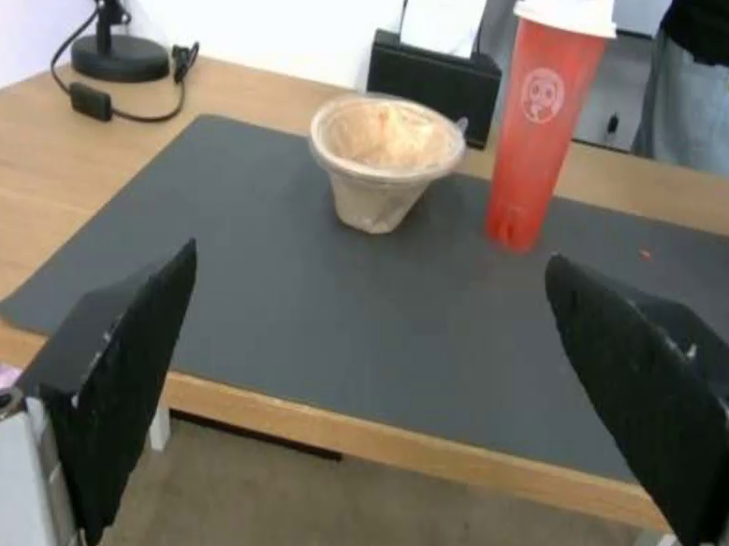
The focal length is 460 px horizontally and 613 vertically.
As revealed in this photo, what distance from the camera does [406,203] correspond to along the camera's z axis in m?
0.428

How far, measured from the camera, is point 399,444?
0.277m

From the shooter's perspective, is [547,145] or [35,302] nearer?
[35,302]

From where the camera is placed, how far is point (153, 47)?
73.4cm

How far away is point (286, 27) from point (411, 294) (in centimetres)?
61.2

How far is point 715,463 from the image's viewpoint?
3.21 inches

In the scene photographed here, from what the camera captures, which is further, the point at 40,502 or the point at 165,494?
the point at 165,494

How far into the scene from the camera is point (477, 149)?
0.731 meters

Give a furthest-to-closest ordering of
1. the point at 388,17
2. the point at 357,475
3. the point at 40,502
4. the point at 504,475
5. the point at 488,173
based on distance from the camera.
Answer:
the point at 357,475
the point at 388,17
the point at 488,173
the point at 504,475
the point at 40,502

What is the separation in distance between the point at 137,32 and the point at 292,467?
883mm

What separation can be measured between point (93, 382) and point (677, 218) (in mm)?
747

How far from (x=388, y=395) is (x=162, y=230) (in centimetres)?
22.6

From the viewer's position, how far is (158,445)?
3.925 feet

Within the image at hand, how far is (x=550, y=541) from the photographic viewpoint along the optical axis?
1245 millimetres

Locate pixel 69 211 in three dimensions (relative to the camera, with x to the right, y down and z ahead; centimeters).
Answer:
(-25.9, -4.1, 38.2)

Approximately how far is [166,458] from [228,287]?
100.9 centimetres

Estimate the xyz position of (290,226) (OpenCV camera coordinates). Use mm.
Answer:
(-70, -33, 429)

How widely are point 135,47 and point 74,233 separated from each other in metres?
0.457

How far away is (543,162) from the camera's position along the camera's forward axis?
0.445 meters

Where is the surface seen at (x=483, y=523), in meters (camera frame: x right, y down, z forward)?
(0.318, 0.503, 1.241)

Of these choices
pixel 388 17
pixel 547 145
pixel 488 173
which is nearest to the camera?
pixel 547 145

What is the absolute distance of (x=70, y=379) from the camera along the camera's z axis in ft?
0.251
